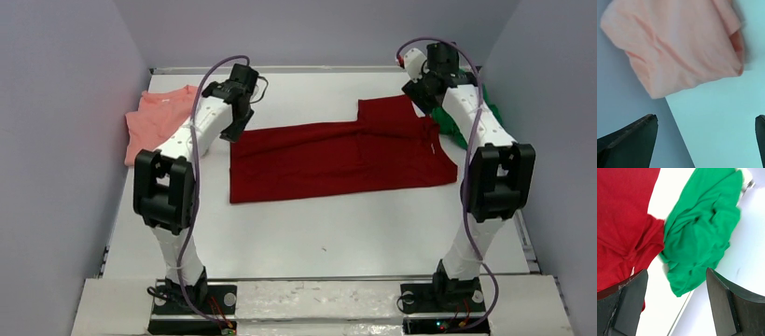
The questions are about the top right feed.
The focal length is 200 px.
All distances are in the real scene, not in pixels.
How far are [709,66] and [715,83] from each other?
0.062 meters

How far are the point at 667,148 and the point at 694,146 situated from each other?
7.2 cm

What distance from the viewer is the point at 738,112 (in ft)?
1.015

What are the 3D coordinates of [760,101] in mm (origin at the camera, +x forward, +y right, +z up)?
(271, 111, -24)

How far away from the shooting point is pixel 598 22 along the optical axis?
404 mm

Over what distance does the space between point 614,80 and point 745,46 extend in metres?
0.270

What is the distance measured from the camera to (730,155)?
370 mm

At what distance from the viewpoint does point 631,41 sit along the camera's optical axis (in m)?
0.374

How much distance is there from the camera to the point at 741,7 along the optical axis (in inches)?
9.34

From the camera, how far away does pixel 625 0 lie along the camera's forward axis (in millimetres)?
329

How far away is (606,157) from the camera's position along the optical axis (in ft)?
0.297

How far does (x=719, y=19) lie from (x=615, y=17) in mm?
203

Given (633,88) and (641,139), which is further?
(633,88)

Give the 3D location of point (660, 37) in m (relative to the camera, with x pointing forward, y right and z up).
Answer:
(0.326, -0.031, 0.071)

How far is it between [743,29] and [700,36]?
0.180 feet

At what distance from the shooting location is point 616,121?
0.417 meters

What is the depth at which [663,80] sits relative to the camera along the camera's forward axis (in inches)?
14.14

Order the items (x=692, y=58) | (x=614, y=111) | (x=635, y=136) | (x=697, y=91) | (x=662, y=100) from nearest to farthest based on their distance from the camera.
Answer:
(x=635, y=136), (x=692, y=58), (x=697, y=91), (x=614, y=111), (x=662, y=100)

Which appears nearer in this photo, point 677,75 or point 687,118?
point 677,75

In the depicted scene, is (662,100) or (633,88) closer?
(633,88)

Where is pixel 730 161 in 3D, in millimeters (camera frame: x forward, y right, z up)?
(376, 96, -150)

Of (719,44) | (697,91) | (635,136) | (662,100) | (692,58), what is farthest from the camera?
(662,100)

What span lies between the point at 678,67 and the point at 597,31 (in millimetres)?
189
